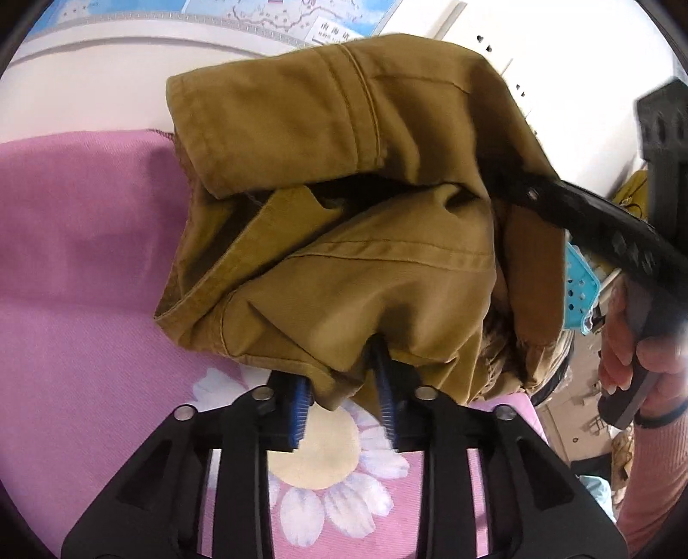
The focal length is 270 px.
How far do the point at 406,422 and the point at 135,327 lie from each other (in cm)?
15.5

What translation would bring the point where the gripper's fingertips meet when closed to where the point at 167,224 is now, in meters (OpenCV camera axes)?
(-0.132, -0.076, 0.033)

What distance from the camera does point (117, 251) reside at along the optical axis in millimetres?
141

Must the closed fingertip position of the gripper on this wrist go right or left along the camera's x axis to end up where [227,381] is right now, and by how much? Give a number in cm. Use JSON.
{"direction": "left", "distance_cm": 6.9}

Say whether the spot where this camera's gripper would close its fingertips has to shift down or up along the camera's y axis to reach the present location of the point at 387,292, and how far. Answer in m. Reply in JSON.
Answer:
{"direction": "up", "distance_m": 0.031}

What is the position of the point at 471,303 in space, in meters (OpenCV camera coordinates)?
(0.050, 0.009, 0.096)

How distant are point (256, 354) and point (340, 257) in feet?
0.15

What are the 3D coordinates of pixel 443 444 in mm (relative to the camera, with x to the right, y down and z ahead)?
(24, 41, 53)

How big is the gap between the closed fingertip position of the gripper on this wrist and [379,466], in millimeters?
96

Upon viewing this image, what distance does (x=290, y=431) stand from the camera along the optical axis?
0.07 metres

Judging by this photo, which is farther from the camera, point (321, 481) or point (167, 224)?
point (167, 224)

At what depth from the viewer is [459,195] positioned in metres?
0.09

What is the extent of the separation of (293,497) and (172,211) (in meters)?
0.20

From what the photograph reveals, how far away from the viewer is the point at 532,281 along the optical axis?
0.13 m

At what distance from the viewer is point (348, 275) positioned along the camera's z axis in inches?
3.26

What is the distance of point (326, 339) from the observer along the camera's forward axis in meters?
0.09

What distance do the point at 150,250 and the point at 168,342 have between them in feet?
0.25

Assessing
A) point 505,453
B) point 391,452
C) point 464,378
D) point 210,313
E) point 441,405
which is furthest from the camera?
point 391,452

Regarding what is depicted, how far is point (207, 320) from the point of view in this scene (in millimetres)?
90

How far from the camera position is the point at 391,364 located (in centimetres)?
9.1

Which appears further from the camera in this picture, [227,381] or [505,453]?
[227,381]

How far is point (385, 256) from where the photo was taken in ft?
0.27

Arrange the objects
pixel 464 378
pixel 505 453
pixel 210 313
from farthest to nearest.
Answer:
pixel 464 378
pixel 210 313
pixel 505 453

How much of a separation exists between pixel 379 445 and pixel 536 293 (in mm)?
144

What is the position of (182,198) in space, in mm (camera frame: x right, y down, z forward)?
(-117, -58, 160)

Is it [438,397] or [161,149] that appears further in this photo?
[161,149]

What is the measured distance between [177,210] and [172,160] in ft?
0.12
